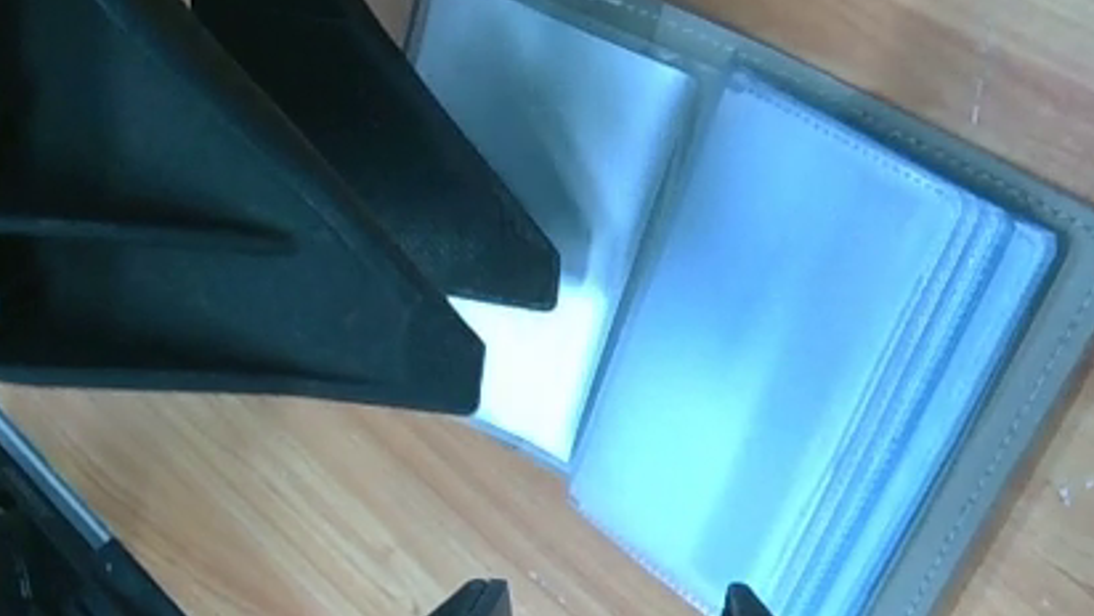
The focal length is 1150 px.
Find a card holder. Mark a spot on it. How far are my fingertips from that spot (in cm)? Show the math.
Where the fingertips would meet: pixel (604, 611), depth ≈ 14.9 cm
Card holder: pixel (789, 375), depth ≈ 21.1 cm
Ahead = object depth − fingertip depth = 21.1 − 14.9 = 6.2 cm
Right of the fingertips ≈ 3.2 cm
Down from the fingertips ≈ -3.5 cm
Total distance = √(ahead² + right² + down²) = √(6.2² + 3.2² + (-3.5)²) = 7.8 cm
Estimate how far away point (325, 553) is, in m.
0.337
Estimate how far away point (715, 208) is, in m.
0.215
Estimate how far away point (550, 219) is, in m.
0.241
